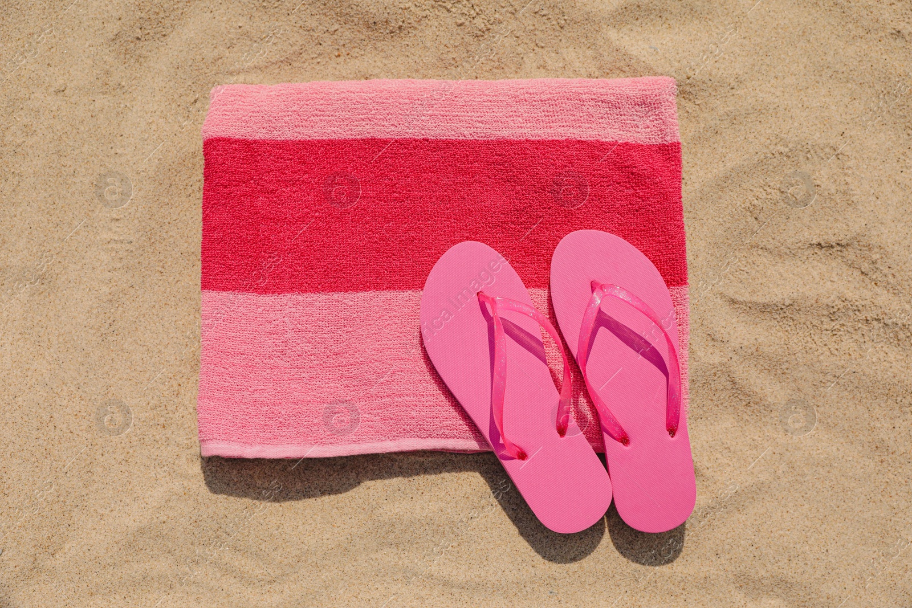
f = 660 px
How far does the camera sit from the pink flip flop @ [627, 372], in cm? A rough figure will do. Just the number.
55
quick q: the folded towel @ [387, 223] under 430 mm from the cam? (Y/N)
N.
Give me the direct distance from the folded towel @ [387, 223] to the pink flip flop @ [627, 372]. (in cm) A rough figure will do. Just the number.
24
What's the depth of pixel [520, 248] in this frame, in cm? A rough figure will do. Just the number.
56
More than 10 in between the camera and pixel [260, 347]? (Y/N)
Y.
